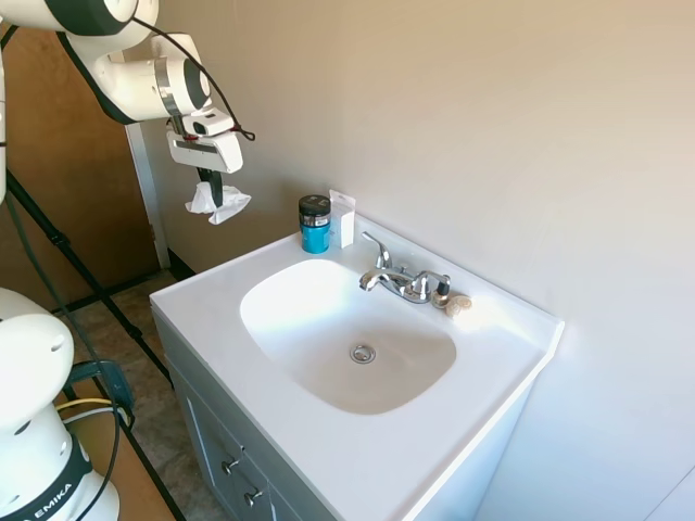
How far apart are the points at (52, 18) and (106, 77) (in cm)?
32.4
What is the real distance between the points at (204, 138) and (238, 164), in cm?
7.9
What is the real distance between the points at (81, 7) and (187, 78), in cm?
38.0
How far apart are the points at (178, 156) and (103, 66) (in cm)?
31.0
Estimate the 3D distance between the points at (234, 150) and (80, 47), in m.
0.320
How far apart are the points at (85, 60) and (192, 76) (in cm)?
16.8
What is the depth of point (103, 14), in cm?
35.7
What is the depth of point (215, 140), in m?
0.815
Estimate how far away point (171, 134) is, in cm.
90.3
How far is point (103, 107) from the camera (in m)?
0.701
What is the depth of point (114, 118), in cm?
72.1
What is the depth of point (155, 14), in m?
0.533
